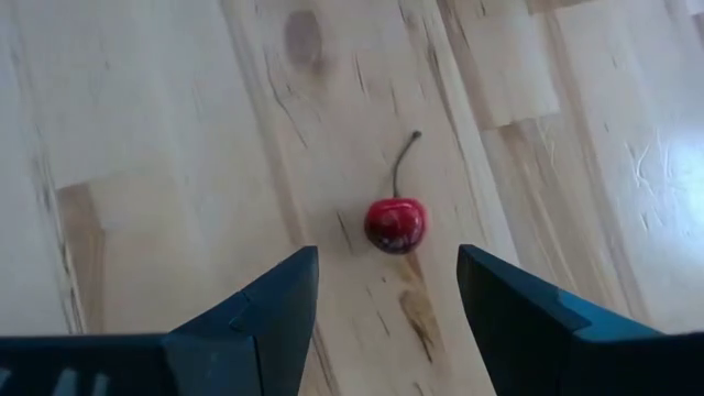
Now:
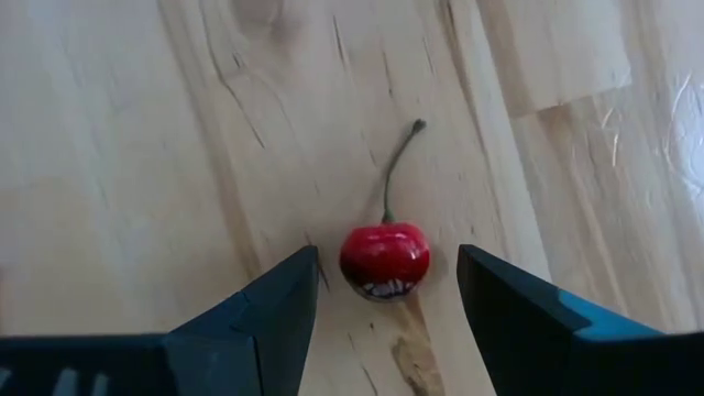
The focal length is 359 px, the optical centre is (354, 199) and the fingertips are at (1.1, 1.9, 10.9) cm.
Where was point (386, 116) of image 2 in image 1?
[393, 127]
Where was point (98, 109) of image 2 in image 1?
[186, 116]
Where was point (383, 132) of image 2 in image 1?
[391, 138]
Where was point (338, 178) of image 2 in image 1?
[359, 170]
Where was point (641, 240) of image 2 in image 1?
[576, 220]
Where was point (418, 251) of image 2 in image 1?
[419, 218]
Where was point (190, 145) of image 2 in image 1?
[252, 144]
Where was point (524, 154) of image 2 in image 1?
[490, 157]
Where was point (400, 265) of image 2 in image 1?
[407, 226]
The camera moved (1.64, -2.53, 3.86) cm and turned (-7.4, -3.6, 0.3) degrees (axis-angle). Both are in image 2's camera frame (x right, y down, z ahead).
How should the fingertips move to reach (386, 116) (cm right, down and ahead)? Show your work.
Match in image 1: (393, 127)
Lens distortion: small
Corrected for the turn = (393, 127) rotated by (7.4, 3.6, -0.3) degrees = (417, 76)
Disparity in y = 76 - 116 = -40 px
Pixels from centre = 76 - 199 = -123 px
Depth = (focal length * move down - pixels from centre * move ahead) / disparity = (359 * (-2.53) - (-123) * 3.86) / (-40) = (-908.27 - (-474.78)) / (-40) = -433.49 / (-40) = 10.8 cm
Right of the camera = (x - centre x) * depth / focal length = (386 - 354) * 10.8 / 359 = 1.0 cm
Down from the camera = (y - centre y) * depth / focal length = (116 - 199) * 10.8 / 359 = -2.5 cm
Offset = (right, down, depth) - fingertips = (1.0, -2.5, 10.8) - (1.1, 1.9, 10.9) = (-0.1, -4.4, -0.1) cm
Between the fingers? no
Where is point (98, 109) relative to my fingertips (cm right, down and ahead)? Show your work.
Match in image 1: (186, 116)
Lens distortion: small
Corrected for the turn = (186, 116) rotated by (7.4, 3.6, -0.3) degrees = (206, 69)
Disparity in x = 206 - 98 = 108 px
Pixels from centre = 206 - 354 = -148 px
Depth = (focal length * move right - pixels from centre * move ahead) / disparity = (359 * 1.64 - (-148) * 3.86) / 108 = (588.76 - (-571.28)) / 108 = 1160.04 / 108 = 10.7 cm
Right of the camera = (x - centre x) * depth / focal length = (98 - 354) * 10.7 / 359 = -7.6 cm
Down from the camera = (y - centre y) * depth / focal length = (109 - 199) * 10.7 / 359 = -2.7 cm
Offset = (right, down, depth) - fingertips = (-7.6, -2.7, 10.7) - (1.1, 1.9, 10.9) = (-8.7, -4.6, -0.2) cm
Between the fingers? no
